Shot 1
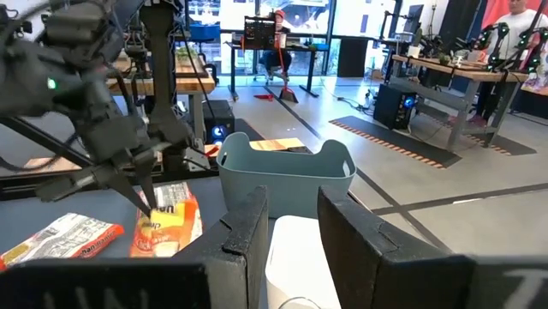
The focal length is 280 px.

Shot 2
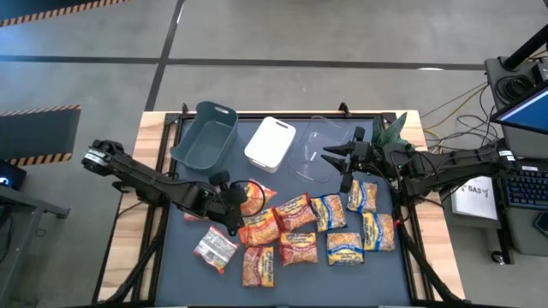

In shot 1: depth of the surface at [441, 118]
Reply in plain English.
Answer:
The depth of the surface at [441, 118] is 3.37 metres.
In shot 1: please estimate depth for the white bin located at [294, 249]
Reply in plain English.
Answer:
The z-distance from the camera to the white bin located at [294, 249] is 0.41 metres.
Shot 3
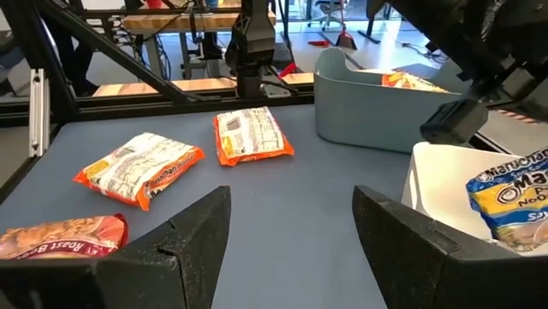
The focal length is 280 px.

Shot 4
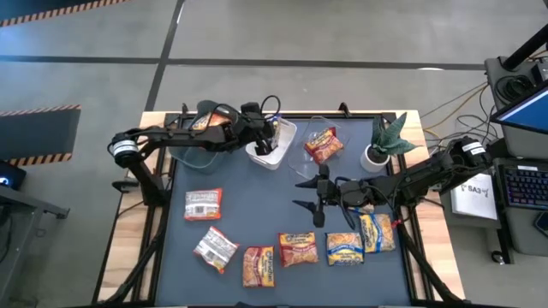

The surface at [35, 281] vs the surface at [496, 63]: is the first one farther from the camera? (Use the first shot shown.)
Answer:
no
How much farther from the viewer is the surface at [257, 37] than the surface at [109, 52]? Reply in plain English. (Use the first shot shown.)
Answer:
The distance from the camera to the surface at [257, 37] exceeds that to the surface at [109, 52] by 3.34 metres.
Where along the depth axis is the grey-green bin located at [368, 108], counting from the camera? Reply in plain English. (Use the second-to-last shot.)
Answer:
Measured from the camera, the grey-green bin located at [368, 108] is 0.41 metres away.
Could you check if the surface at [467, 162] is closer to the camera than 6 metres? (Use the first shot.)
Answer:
yes
